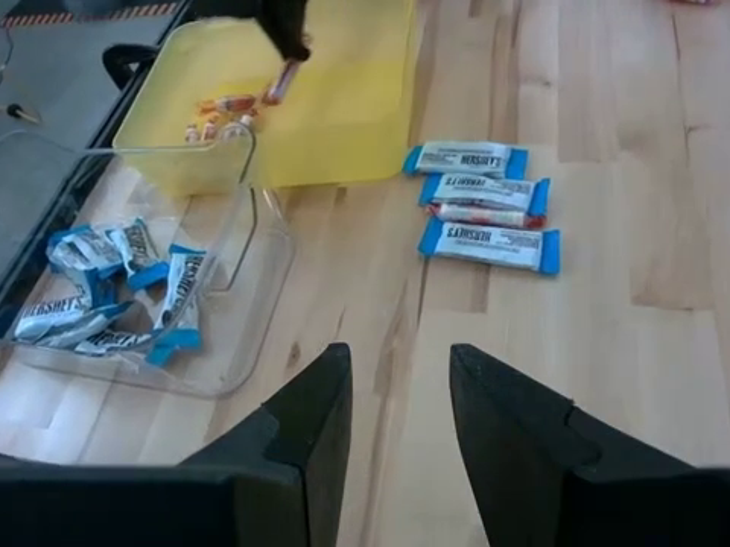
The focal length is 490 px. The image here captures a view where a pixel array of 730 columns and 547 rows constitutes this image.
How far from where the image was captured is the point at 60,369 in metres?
0.386

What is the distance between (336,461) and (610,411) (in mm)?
247

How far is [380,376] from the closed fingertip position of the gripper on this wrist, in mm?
217

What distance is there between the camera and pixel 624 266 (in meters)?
0.323

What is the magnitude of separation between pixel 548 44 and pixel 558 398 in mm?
464

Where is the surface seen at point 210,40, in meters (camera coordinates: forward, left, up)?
(0.522, 0.165, 0.249)

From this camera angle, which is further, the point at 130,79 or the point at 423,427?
the point at 130,79

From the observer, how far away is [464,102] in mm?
441

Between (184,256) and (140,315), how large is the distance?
6.0 cm

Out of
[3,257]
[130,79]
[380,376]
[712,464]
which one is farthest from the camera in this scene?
[130,79]

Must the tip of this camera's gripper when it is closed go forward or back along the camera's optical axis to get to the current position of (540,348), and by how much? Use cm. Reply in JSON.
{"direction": "forward", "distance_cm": 19.6}

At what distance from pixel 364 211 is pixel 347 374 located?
317 millimetres

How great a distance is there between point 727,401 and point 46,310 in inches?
18.95

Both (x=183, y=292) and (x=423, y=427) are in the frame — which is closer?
(x=423, y=427)

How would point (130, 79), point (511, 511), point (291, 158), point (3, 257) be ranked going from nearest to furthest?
point (511, 511) → point (291, 158) → point (3, 257) → point (130, 79)

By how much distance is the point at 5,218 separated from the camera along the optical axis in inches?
17.48

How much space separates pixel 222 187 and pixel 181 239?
59 millimetres

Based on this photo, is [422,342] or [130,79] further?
[130,79]

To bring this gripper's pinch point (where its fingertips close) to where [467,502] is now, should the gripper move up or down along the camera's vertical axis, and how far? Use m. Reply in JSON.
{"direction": "down", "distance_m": 0.106}

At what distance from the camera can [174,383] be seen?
0.353 meters

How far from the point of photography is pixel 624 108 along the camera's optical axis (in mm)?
394

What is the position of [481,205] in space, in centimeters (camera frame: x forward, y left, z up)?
(36.3, -8.5, 5.0)

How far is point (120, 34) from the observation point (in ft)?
8.514

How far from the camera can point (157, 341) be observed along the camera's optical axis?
346 mm

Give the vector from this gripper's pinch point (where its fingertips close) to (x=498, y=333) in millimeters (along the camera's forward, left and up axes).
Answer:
(209, -77, -19)

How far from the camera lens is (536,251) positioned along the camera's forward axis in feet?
1.094

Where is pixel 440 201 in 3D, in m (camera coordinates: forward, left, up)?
(0.378, -0.057, 0.055)
